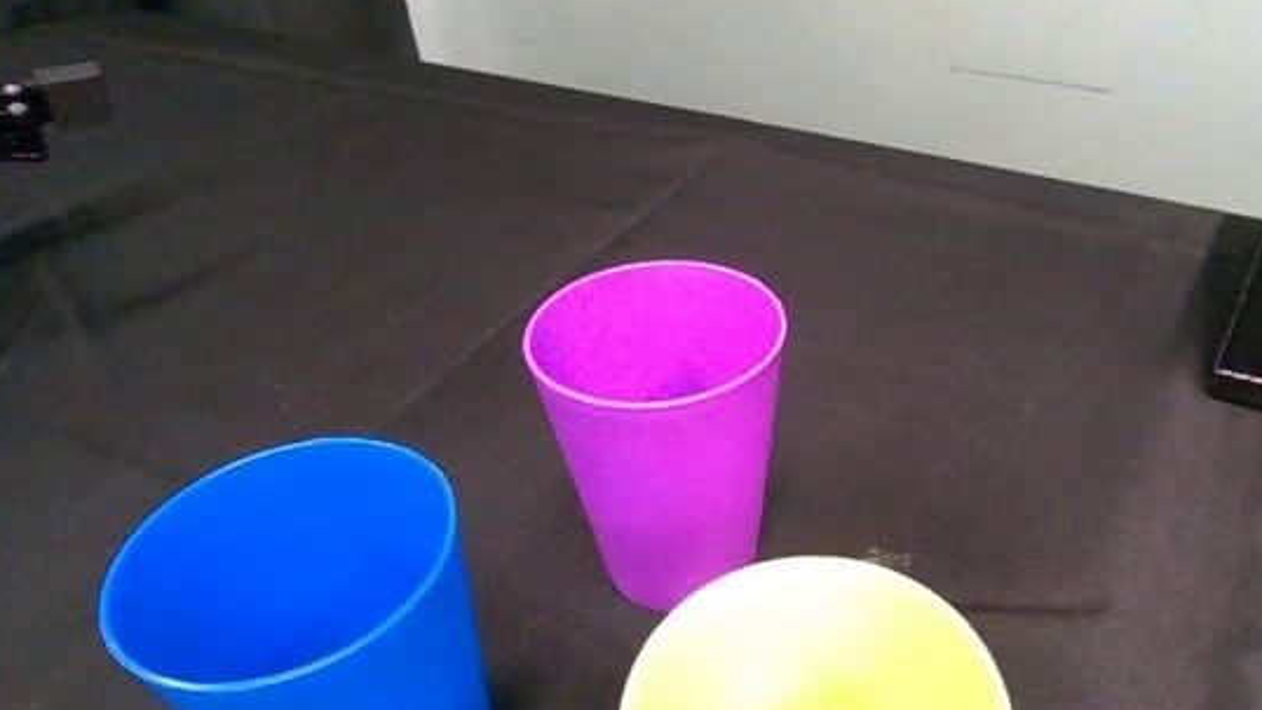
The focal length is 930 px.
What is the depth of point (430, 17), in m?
0.950
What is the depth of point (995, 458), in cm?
30.8
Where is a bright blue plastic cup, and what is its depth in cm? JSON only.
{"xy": [287, 601], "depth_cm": 21.0}
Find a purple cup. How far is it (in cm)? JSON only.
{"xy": [653, 359], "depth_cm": 26.8}
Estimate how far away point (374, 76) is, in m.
0.598
